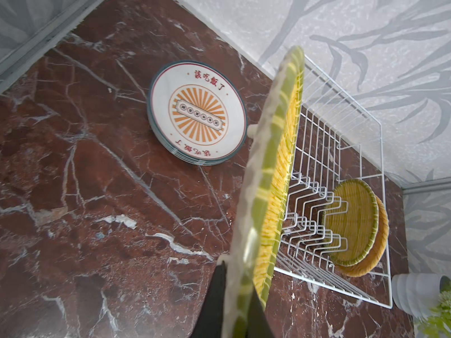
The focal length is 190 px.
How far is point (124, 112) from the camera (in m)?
0.336
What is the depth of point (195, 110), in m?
0.379
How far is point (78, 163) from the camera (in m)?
0.287
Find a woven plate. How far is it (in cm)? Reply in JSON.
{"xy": [354, 224], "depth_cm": 40.3}
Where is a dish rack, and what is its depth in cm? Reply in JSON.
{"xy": [339, 134], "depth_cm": 66.9}
